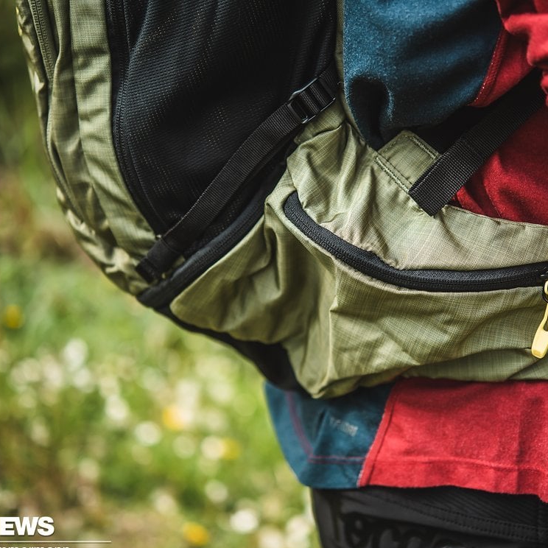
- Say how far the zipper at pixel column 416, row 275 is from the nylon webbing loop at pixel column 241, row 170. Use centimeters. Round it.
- approx 12 centimeters
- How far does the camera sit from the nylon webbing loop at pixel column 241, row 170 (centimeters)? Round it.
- Somewhere near 69 centimeters.
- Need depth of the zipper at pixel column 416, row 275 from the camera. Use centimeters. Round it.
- The depth is 66 centimeters.
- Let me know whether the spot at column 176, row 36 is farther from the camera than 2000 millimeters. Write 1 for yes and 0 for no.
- 0
